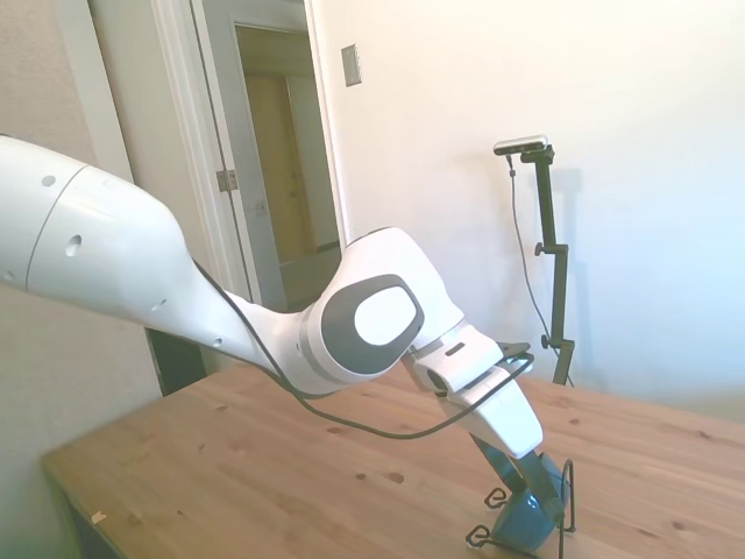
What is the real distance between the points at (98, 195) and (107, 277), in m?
0.060
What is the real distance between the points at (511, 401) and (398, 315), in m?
0.128
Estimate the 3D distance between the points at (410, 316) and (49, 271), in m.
0.286
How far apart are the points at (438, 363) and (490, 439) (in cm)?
9.3
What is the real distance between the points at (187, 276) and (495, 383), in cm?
29.7
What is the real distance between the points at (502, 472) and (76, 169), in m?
0.526
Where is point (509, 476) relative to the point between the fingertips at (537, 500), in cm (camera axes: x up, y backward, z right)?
0.9, -3.9, -1.9
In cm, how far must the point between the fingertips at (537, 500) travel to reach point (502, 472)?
4.9
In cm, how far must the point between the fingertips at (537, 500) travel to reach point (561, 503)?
5.1
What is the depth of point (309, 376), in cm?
45.3
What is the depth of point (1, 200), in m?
0.302
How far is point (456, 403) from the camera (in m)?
0.512
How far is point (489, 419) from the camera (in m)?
0.406
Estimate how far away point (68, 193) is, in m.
0.315
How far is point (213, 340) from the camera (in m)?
0.455
